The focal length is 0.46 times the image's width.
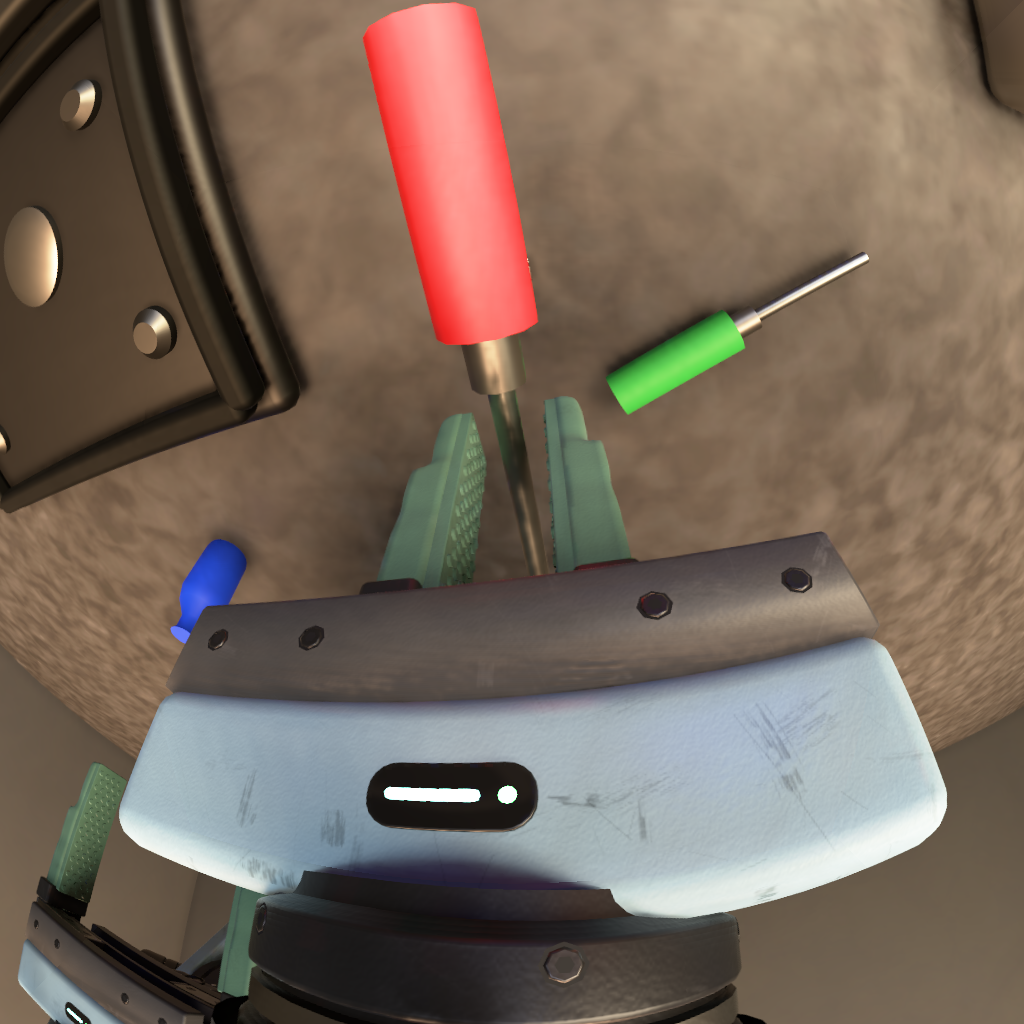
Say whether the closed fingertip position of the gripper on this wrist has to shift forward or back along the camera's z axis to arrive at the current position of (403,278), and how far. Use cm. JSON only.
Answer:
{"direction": "forward", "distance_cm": 10.1}

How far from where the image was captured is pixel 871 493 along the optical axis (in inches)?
13.37

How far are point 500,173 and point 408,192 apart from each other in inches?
0.84

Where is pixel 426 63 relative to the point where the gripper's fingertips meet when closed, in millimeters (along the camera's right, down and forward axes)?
(-19, -69, -84)

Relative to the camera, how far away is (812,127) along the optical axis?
0.173 metres

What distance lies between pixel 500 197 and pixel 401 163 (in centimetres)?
2.4

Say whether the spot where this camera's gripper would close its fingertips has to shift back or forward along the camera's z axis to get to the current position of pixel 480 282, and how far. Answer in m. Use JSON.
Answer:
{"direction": "back", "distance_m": 0.050}

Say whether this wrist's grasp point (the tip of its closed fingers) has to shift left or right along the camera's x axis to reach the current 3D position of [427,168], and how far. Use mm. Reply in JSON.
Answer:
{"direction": "left", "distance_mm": 19}

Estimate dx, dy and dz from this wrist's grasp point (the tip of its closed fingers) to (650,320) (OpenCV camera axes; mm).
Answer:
(84, -91, 114)

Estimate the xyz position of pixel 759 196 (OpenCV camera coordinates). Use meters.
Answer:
(0.145, -0.185, 0.208)

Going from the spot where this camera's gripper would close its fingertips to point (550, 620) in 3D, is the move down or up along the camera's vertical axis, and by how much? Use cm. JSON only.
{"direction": "down", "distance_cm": 4.0}

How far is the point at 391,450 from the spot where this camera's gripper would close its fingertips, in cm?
19.9

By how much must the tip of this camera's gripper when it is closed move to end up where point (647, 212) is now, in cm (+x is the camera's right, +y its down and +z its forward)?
(7.6, -14.4, 7.2)

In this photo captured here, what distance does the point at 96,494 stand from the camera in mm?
360

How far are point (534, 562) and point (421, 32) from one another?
163mm

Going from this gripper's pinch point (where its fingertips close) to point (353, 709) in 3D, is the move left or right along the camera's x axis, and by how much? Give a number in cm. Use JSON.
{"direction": "left", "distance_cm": 2.1}

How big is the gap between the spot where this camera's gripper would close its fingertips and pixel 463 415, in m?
0.017

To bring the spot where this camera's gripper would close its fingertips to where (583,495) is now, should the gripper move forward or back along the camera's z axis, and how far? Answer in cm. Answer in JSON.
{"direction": "back", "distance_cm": 5.0}

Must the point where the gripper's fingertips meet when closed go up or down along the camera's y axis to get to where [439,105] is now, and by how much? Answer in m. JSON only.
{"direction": "up", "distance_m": 0.061}

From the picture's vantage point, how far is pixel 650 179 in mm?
210
